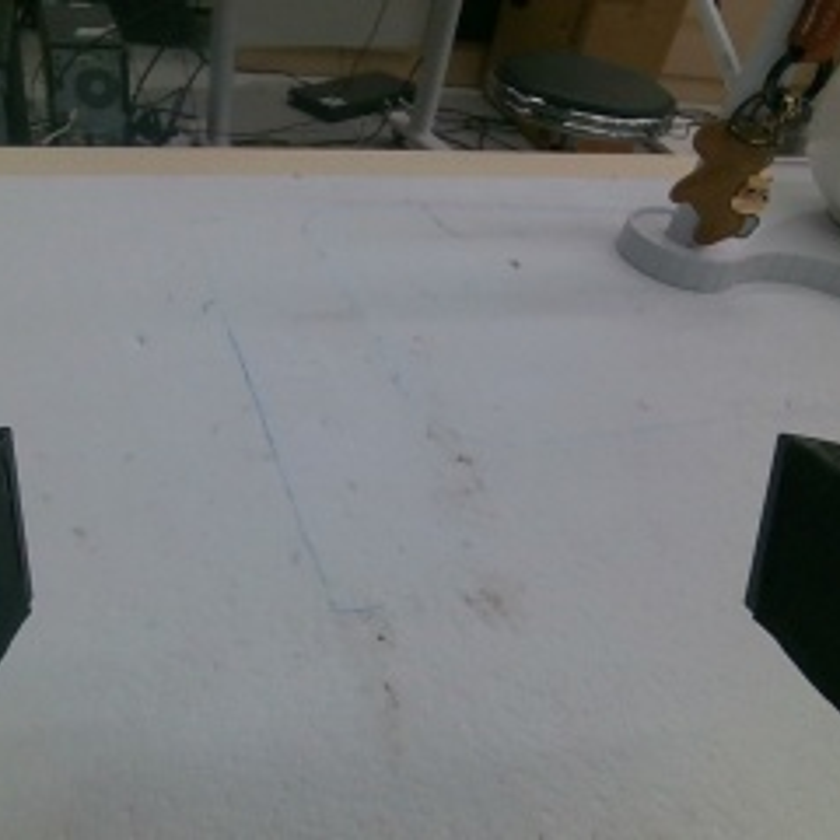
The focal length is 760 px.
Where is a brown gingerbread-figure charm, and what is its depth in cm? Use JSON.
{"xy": [726, 187], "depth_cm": 33.7}
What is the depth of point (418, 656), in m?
0.192
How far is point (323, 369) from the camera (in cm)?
27.5
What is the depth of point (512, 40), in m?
2.368
